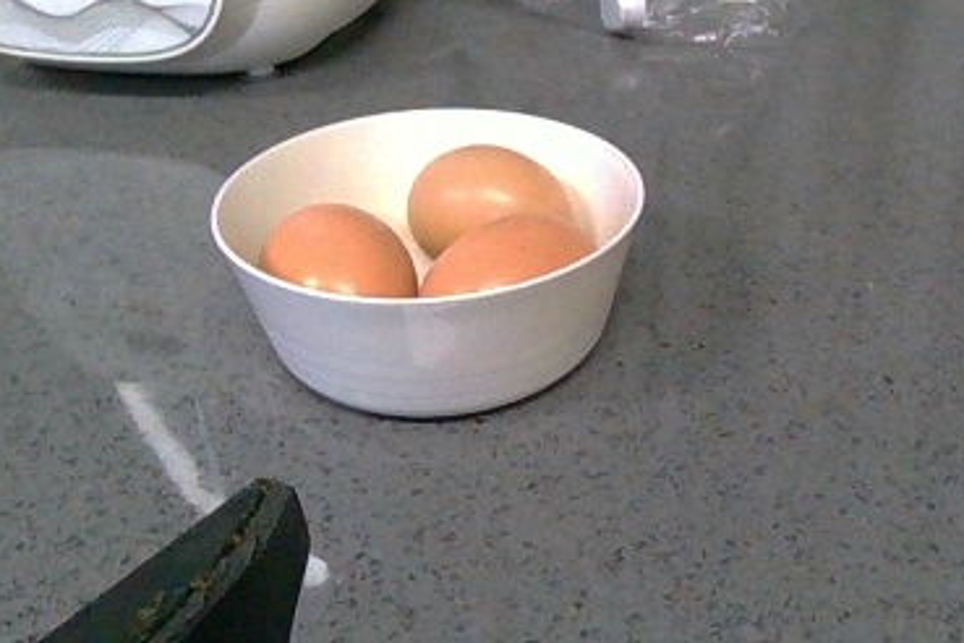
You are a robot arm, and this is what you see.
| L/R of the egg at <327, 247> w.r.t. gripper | Left |
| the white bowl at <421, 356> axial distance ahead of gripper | 137mm |
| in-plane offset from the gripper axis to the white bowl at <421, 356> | Left: 58mm, down: 75mm |
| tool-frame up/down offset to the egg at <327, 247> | Down: 62mm |
